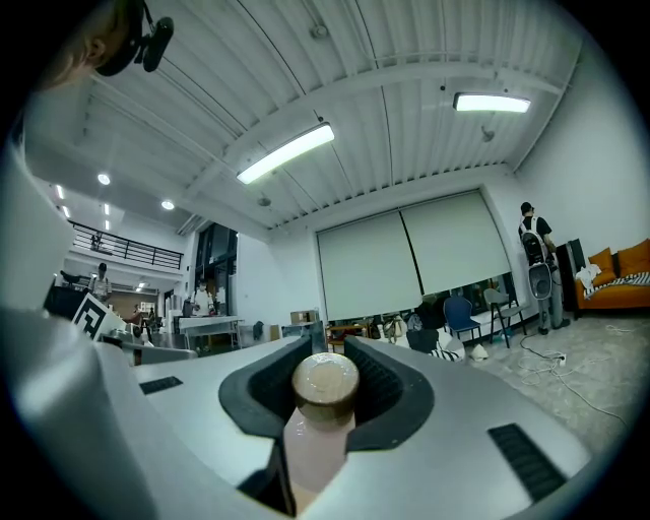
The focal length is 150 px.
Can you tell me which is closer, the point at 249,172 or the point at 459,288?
the point at 249,172

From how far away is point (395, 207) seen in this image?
107.67 inches

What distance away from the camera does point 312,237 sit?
316.5 centimetres

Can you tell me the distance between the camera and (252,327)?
2.962 metres

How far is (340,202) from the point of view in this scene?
292.4cm

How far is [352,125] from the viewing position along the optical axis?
1429 mm

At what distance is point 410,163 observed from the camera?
203.1cm

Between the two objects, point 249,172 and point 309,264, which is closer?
point 249,172

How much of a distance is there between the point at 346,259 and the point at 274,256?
1660 millimetres

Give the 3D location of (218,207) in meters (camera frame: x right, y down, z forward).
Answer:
(-1.930, -0.930, 2.265)

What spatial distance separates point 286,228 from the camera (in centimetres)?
336.4

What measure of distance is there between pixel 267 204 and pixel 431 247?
109.20 inches

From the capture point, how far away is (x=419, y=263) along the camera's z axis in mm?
2429

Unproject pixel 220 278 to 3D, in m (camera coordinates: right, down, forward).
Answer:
(-3.714, 0.627, 4.604)

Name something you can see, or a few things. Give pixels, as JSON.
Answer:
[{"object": "container", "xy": [323, 407]}]

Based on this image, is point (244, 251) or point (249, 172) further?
point (244, 251)

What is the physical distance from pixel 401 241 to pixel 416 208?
0.741 m

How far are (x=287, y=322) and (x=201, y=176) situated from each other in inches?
114.55
